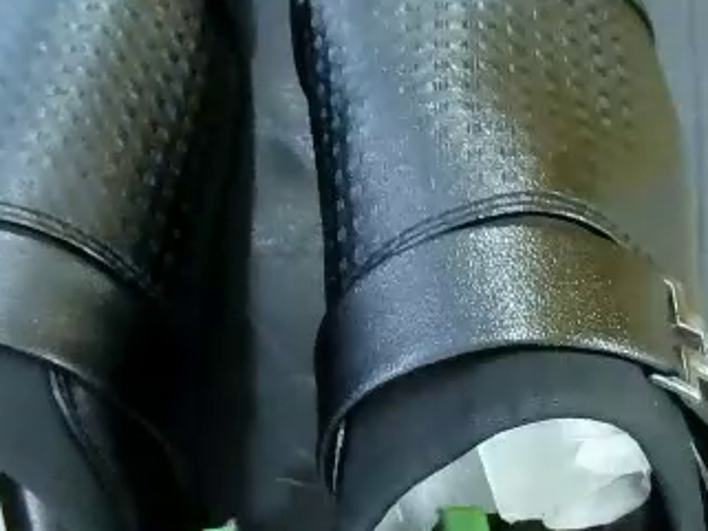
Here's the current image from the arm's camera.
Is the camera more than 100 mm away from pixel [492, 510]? yes
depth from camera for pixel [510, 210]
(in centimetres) 12.7 cm
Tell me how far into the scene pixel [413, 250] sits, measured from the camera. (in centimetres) 12.6 cm
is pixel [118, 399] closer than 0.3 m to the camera yes
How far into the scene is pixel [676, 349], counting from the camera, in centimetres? 11.5 cm
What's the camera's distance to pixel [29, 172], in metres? 0.150 m
